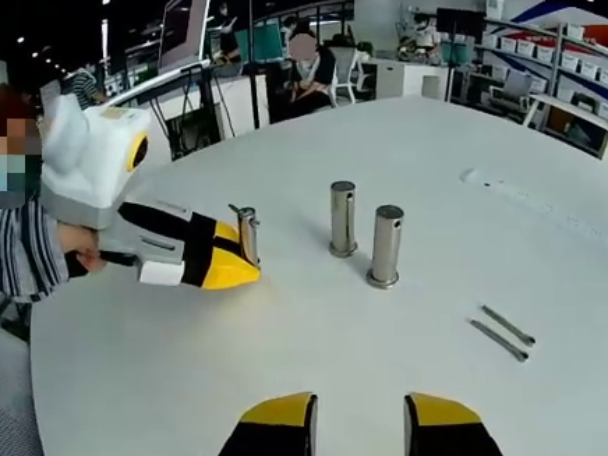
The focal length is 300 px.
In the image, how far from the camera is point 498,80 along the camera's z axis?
349.7 cm

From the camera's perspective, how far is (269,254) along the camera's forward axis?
271mm

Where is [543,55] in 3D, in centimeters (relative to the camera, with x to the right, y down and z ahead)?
(337.6, -282.3, 273.6)

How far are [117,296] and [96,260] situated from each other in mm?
91

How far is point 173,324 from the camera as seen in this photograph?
21.3 cm

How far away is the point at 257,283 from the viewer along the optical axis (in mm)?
241

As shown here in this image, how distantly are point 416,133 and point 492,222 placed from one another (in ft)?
1.091

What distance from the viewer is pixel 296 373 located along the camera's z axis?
6.74 inches

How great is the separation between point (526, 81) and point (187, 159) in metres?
4.800

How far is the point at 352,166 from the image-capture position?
41.8 cm

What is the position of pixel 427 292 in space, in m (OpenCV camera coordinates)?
(0.097, 0.050, 0.214)

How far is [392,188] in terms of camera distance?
354mm

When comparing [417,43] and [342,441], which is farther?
[417,43]

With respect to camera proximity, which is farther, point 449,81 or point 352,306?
point 449,81

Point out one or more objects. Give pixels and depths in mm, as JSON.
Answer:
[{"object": "upright metal pin", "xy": [248, 233], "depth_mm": 220}]

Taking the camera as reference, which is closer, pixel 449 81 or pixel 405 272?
pixel 405 272

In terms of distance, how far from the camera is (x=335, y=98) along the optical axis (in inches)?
92.01

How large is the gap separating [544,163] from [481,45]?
496.6 centimetres
